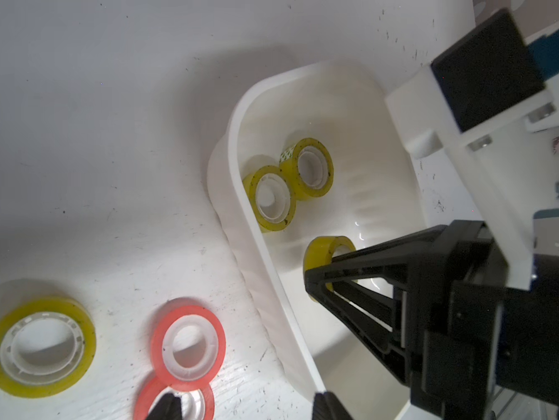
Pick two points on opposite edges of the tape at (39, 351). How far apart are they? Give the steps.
True span ≈ 4.7 cm
Opposite edges: (20, 307), (60, 391)
Span in the image = √((60 − 20)² + (391 − 307)²) = 93 px
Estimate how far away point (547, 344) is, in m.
0.101
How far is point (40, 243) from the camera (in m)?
0.161
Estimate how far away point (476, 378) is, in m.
0.102
